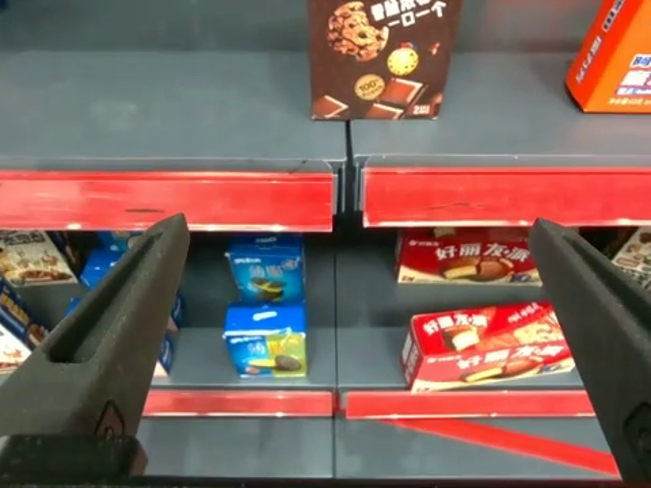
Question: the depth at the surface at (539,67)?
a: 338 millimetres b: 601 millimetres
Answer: a

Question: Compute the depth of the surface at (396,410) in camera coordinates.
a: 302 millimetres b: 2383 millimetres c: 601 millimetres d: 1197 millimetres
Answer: c

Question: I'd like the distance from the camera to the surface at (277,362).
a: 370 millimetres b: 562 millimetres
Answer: b

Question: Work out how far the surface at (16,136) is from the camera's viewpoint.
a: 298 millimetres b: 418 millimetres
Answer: a

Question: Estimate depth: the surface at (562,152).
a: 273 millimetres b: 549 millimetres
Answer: a

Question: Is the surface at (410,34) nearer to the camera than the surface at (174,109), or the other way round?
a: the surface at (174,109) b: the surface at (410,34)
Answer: b

